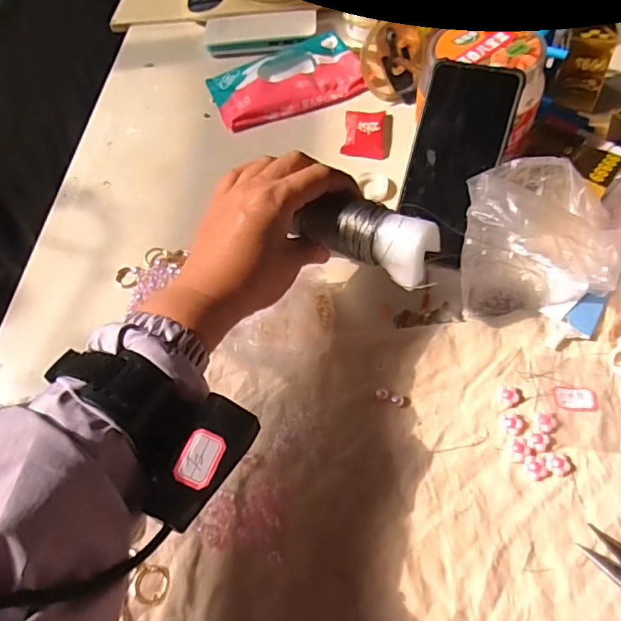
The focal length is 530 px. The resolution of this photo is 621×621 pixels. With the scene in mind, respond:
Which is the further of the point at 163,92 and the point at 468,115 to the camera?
the point at 163,92

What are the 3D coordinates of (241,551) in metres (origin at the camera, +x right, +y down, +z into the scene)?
(-0.045, 0.156, 0.341)

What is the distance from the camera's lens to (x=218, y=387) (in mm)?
414

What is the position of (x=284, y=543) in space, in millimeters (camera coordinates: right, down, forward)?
(-17, 151, 343)

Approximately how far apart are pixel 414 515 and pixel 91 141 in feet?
1.70

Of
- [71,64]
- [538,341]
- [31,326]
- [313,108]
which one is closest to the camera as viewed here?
[538,341]

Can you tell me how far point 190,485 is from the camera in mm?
266

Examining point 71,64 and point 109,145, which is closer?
point 109,145

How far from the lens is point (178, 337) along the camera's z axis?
0.29m

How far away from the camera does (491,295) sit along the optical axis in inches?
17.04

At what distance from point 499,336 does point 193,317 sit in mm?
243

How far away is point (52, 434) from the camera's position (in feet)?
0.79

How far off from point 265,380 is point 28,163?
3.096 ft

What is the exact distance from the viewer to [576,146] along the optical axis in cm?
46.6

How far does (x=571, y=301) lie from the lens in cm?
40.9

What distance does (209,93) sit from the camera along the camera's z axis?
0.63 meters

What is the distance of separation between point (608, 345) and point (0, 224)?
40.72 inches

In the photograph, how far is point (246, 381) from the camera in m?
0.41

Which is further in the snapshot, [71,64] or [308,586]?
[71,64]

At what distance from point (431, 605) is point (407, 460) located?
0.09 m

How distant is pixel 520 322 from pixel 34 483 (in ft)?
1.14

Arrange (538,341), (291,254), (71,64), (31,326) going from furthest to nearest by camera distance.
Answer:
(71,64) > (31,326) > (538,341) > (291,254)

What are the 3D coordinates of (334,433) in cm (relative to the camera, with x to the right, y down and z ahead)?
(1.7, 8.9, 38.3)
